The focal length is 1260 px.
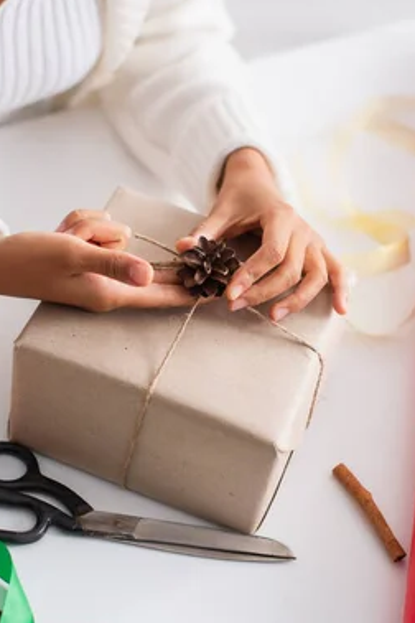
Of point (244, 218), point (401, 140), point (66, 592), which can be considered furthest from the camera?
point (401, 140)

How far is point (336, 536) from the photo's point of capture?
80 cm

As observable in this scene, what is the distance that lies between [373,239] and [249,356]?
26cm

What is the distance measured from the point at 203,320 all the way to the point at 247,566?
154 millimetres

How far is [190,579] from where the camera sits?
76 centimetres

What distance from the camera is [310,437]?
2.79 feet

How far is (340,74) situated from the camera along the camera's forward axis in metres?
1.13

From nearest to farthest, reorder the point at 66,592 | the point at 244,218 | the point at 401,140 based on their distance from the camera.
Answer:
the point at 66,592, the point at 244,218, the point at 401,140

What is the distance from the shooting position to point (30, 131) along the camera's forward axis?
1022mm

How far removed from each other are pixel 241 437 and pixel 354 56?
52 centimetres

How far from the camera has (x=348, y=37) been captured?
1.16 meters

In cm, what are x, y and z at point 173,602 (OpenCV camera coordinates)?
(-2, 17, 75)

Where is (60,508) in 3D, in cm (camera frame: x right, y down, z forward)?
(-9, 12, 79)

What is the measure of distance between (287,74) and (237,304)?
0.38 metres

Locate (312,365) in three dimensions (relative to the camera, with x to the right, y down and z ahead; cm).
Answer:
(6, 3, 78)

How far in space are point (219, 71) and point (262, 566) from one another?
1.45 ft

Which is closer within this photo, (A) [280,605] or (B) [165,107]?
(A) [280,605]

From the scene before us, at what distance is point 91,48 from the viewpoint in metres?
1.02

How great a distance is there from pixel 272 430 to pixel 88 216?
202 mm

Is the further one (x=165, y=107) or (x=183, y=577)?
(x=165, y=107)

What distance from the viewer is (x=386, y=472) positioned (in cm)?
84

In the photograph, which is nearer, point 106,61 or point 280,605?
point 280,605

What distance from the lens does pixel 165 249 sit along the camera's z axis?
83cm
